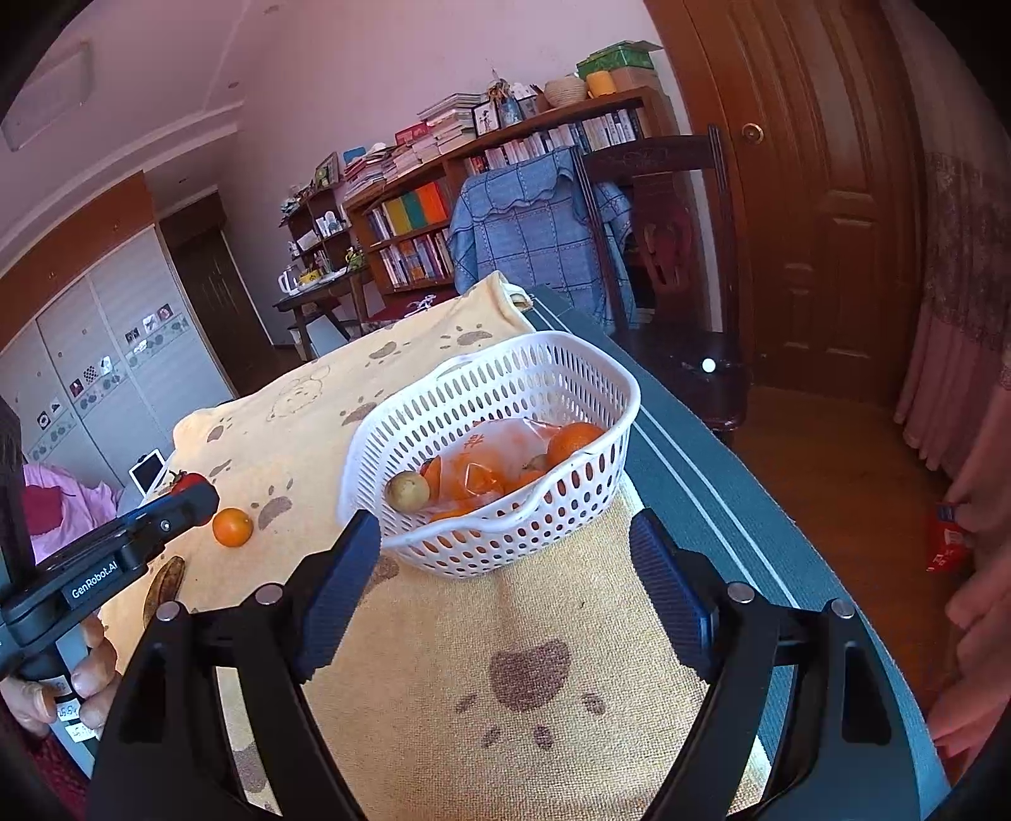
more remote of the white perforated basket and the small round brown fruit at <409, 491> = white perforated basket
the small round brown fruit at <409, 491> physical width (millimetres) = 27
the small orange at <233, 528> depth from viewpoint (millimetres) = 286
